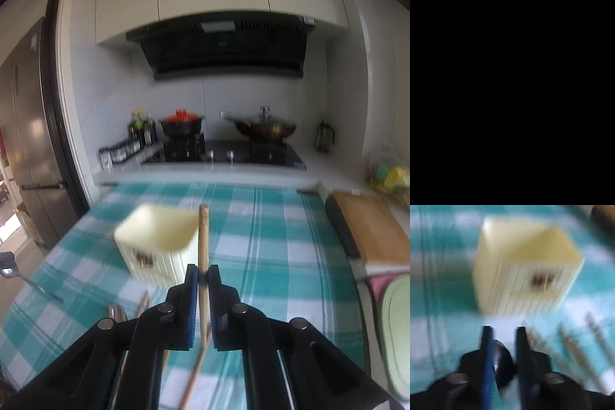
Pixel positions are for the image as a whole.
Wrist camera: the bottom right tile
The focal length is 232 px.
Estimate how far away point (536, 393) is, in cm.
7.4
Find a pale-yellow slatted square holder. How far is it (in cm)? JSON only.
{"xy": [526, 266], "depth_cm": 32.5}
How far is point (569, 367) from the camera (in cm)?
35.1
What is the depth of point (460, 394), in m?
0.071
